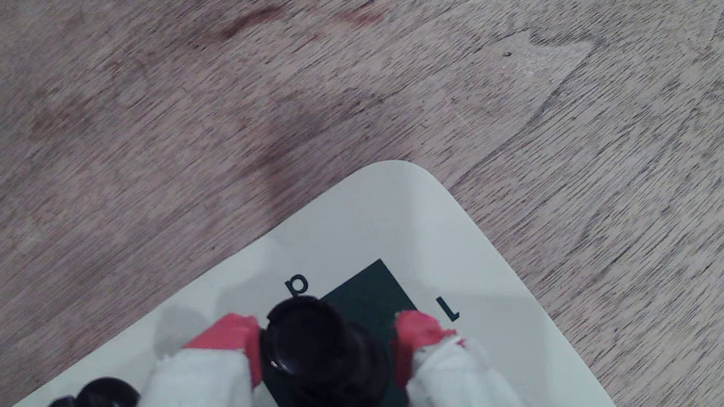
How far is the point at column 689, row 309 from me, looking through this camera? About 13.0 cm.
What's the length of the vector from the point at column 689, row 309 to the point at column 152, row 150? About 14.9 cm.
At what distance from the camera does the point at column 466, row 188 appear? About 15.4 cm.
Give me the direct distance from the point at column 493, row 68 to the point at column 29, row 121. About 14.9 cm.
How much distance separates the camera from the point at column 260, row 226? About 16.0 cm.
